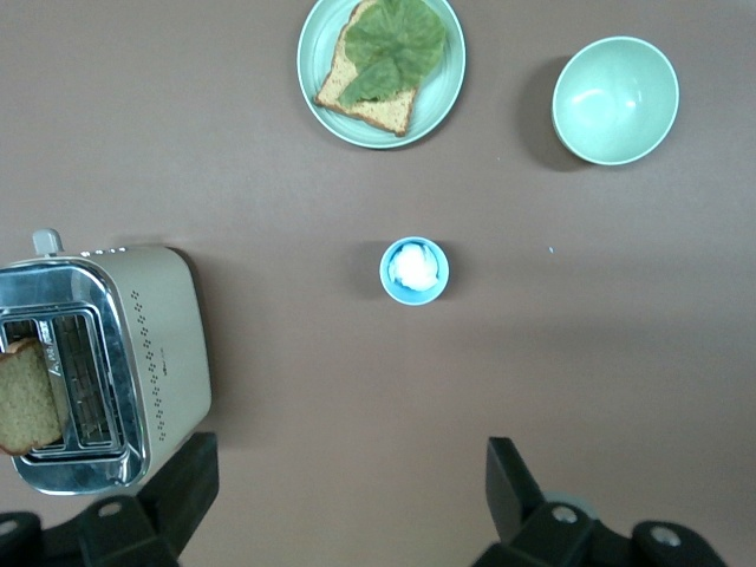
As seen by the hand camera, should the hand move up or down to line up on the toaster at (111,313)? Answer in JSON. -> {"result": "up"}
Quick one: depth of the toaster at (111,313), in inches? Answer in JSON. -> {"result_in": 17.6}
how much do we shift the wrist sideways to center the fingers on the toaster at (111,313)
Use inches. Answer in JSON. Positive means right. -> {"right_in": -10.1}
